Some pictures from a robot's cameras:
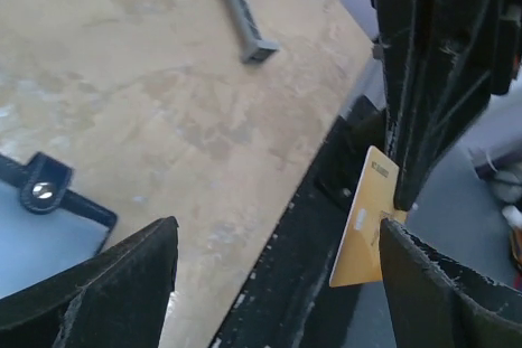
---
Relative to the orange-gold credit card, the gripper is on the left.
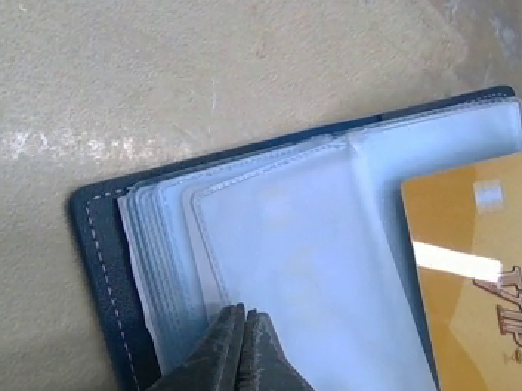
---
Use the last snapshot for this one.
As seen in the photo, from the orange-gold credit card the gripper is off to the left.
